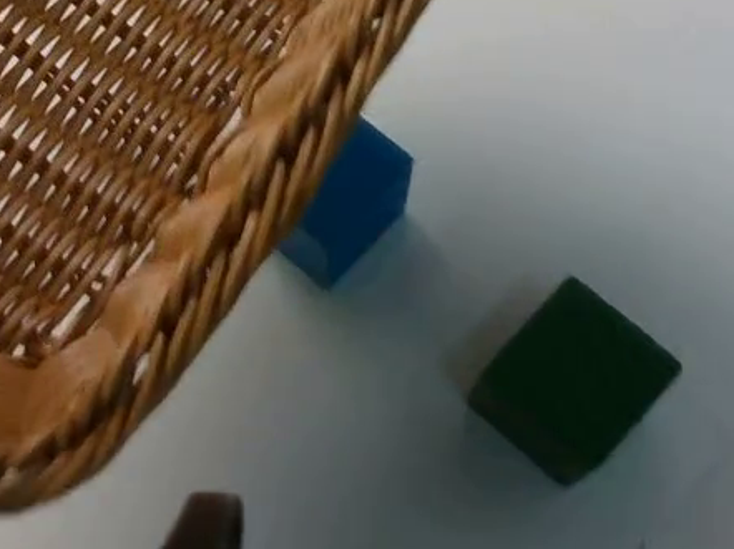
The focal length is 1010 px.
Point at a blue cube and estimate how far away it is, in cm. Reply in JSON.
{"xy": [351, 196], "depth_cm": 37.0}
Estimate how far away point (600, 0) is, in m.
0.45
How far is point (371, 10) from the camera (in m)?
0.21
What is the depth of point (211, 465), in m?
0.39
